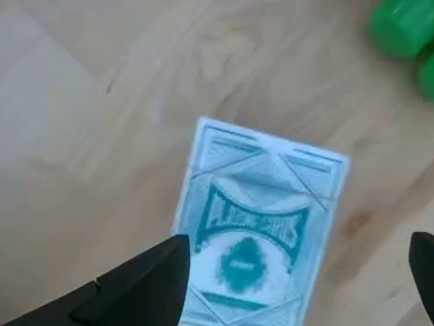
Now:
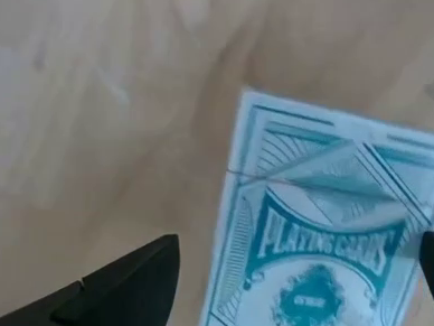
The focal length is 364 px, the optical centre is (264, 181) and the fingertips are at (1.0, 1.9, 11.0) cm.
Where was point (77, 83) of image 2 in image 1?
[129, 106]
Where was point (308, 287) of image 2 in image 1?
[240, 254]
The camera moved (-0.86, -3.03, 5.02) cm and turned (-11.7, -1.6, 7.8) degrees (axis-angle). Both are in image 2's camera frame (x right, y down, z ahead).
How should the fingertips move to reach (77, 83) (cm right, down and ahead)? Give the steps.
Same point in image 1: (129, 106)
Lens distortion: small
With the camera's turn undone = (129, 106) rotated by (11.7, 1.6, -7.8) degrees = (118, 45)
Disparity in x = 118 - 77 = 41 px
Pixels from centre = 118 - 264 = -146 px
Depth = (focal length * move right - pixels from centre * move ahead) / disparity = (364 * (-0.86) - (-146) * 5.02) / 41 = (-313.04 - (-732.92)) / 41 = 419.88 / 41 = 10.2 cm
Right of the camera = (x - centre x) * depth / focal length = (77 - 264) * 10.2 / 364 = -5.2 cm
Down from the camera = (y - centre y) * depth / focal length = (83 - 181) * 10.2 / 364 = -2.7 cm
From the fingertips = (right, down, depth) - fingertips = (-5.2, -2.7, 10.2) - (1.0, 1.9, 11.0) = (-6.2, -4.6, -0.8) cm
Between the fingers? no
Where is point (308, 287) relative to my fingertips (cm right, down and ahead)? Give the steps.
Same point in image 1: (240, 254)
Lens distortion: small
With the camera's turn undone = (240, 254) rotated by (11.7, 1.6, -7.8) degrees = (255, 181)
Disparity in y = 181 - 287 = -106 px
Pixels from centre = 181 - 181 = 0 px
Depth = (focal length * move down - pixels from centre * move ahead) / disparity = (364 * (-3.03) - 0 * 5.02) / (-106) = (-1102.92 - 0) / (-106) = -1102.92 / (-106) = 10.4 cm
Right of the camera = (x - centre x) * depth / focal length = (308 - 264) * 10.4 / 364 = 1.3 cm
Down from the camera = (y - centre y) * depth / focal length = (287 - 181) * 10.4 / 364 = 3.0 cm
From the fingertips = (right, down, depth) - fingertips = (1.3, 3.0, 10.4) - (1.0, 1.9, 11.0) = (0.3, 1.1, -0.6) cm
Between the fingers? yes
